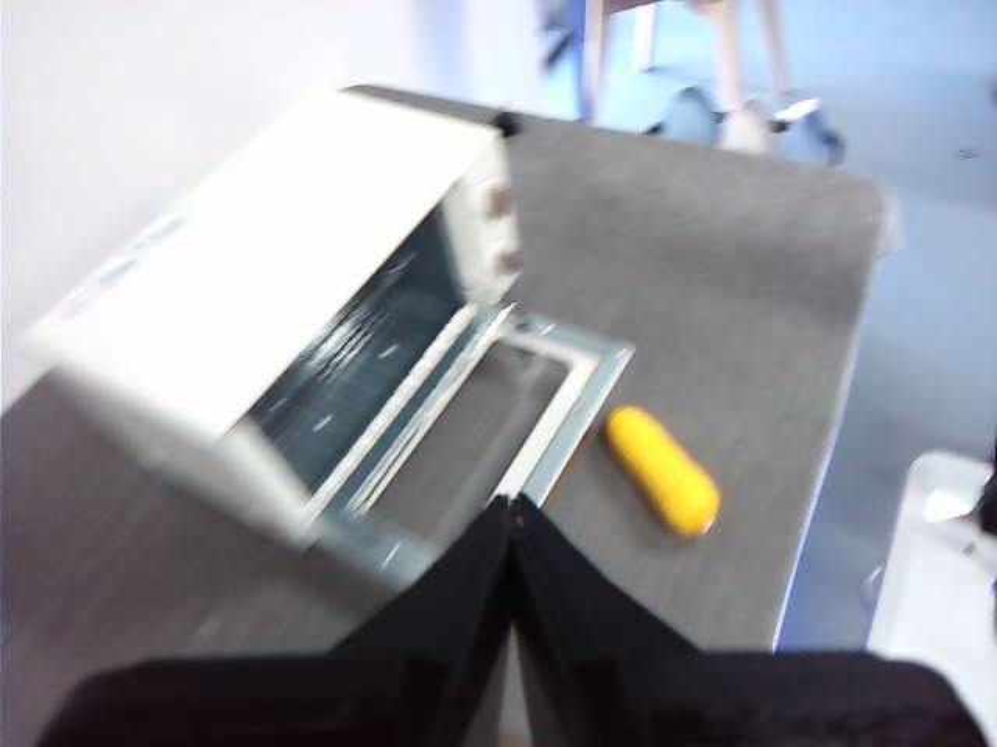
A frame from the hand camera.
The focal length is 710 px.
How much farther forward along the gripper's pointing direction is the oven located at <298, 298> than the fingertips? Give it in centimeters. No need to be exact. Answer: 40 centimeters
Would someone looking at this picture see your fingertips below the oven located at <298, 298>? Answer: yes
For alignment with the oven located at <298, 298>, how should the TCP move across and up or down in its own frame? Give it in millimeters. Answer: 155 millimeters left; 57 millimeters down
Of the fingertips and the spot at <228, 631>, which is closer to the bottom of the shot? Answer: the spot at <228, 631>
